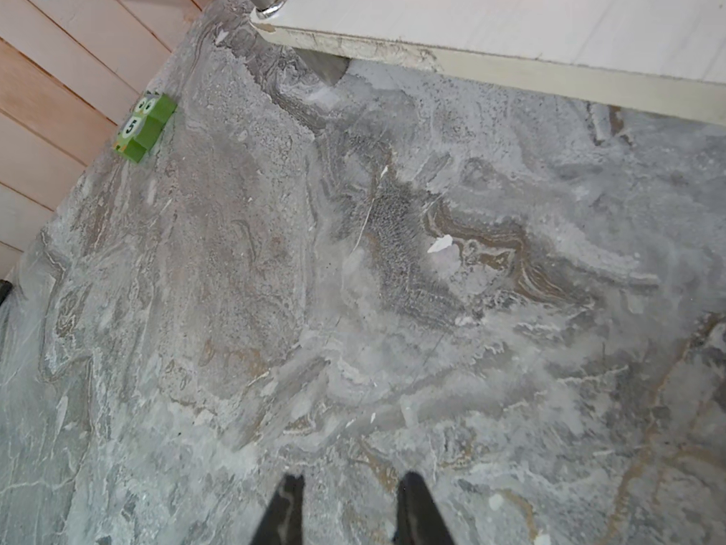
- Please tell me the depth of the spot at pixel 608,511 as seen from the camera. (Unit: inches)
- 6.2 in
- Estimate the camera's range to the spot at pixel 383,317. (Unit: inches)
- 9.1 in
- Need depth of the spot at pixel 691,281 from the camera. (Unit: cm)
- 16.6 cm
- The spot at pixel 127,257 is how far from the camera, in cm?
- 40.8 cm
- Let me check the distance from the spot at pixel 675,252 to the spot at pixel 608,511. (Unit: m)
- 0.084 m
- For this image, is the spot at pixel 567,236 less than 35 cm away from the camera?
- yes
